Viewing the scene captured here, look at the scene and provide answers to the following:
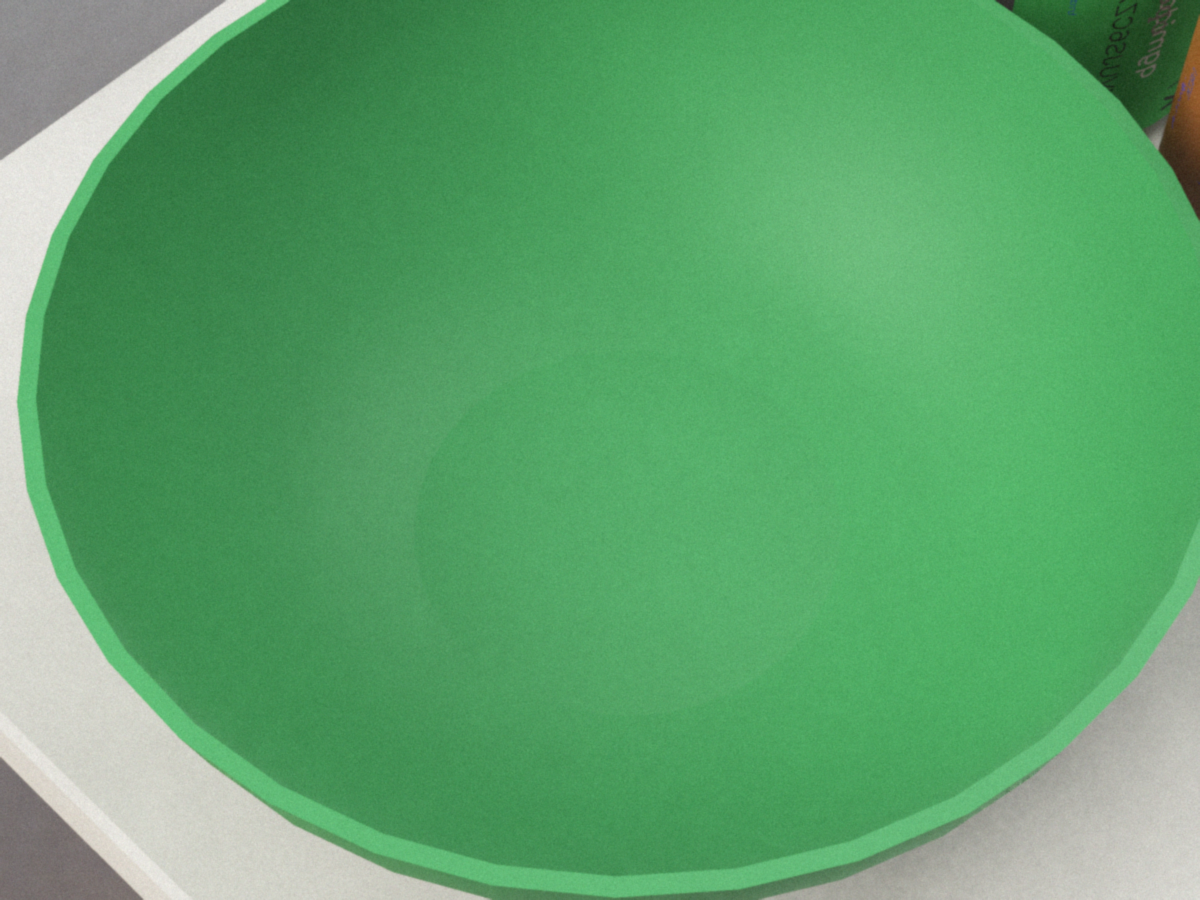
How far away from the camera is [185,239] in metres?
0.382

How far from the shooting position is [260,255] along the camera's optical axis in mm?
395

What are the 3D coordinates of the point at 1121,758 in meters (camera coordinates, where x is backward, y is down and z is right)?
(-0.371, 0.054, 0.091)

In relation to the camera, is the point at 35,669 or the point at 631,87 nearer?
the point at 35,669

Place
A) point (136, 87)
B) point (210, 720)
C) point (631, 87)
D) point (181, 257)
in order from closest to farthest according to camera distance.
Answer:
1. point (210, 720)
2. point (181, 257)
3. point (631, 87)
4. point (136, 87)

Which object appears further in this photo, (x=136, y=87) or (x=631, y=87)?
(x=136, y=87)

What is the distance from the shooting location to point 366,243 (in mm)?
408

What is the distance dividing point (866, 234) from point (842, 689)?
9.2 cm

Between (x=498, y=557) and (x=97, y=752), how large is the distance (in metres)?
0.079

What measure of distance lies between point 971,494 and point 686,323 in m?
0.068

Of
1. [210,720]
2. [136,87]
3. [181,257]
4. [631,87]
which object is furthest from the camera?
[136,87]

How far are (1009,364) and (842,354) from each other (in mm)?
35

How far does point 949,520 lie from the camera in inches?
15.19

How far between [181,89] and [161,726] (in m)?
0.112

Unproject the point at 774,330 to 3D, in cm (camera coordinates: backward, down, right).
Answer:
(-41.5, -2.3, 3.4)

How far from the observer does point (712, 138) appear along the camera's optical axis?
1.365ft

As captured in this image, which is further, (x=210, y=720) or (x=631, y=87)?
(x=631, y=87)

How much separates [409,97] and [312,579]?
9.5 cm

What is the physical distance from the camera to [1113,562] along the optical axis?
349 mm

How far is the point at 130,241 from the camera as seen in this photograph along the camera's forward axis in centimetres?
37.1

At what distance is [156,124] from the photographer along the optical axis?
1.215ft

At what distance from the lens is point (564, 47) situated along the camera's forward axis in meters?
0.410

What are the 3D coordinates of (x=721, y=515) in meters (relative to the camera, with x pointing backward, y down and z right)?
(-0.395, 0.012, 0.023)
